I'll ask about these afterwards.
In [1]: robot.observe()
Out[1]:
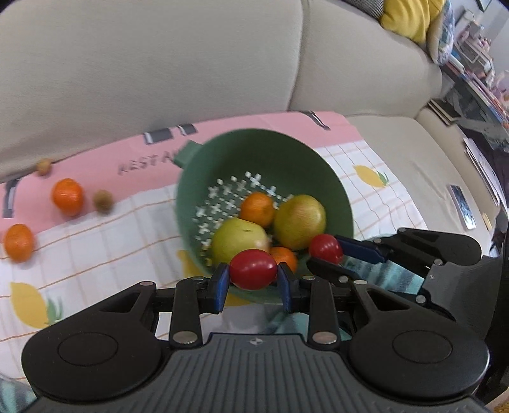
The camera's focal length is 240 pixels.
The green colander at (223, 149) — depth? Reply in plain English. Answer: I'd estimate 26.1 cm.
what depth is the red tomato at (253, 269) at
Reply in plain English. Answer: 13.1 cm from the camera.
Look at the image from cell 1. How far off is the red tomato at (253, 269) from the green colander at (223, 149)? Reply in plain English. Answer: It's about 17.0 cm.
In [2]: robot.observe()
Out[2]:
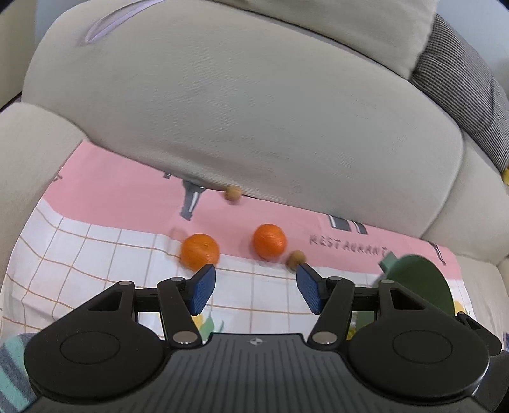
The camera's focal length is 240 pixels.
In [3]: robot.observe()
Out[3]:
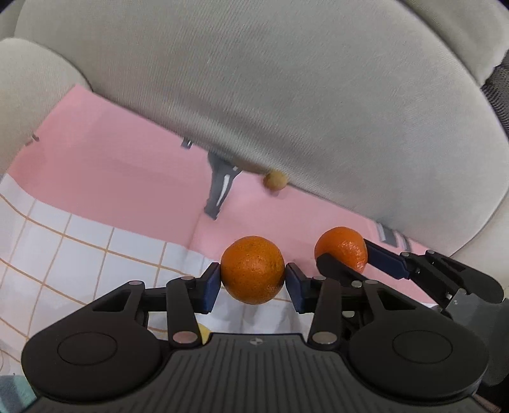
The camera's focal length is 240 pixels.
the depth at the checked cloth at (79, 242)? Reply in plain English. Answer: I'd estimate 15.7 cm.
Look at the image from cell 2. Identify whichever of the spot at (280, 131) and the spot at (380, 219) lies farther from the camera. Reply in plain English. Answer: The more distant is the spot at (380, 219).
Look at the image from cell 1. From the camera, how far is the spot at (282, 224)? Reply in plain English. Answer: It's roughly 26.2 cm from the lens.
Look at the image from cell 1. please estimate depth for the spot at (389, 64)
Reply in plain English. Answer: Close to 51.0 cm.
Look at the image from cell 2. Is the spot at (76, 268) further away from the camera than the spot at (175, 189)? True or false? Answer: false
